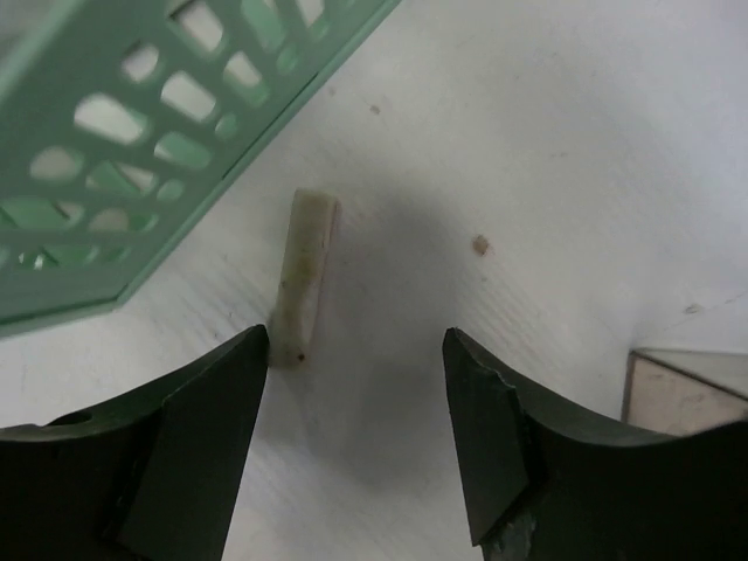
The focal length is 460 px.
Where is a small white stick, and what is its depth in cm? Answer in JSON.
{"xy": [304, 275], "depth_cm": 13.8}
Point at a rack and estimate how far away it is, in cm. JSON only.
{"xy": [140, 152], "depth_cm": 9.6}
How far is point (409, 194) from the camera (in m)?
0.149
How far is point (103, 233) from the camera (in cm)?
11.2
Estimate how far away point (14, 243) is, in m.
0.087
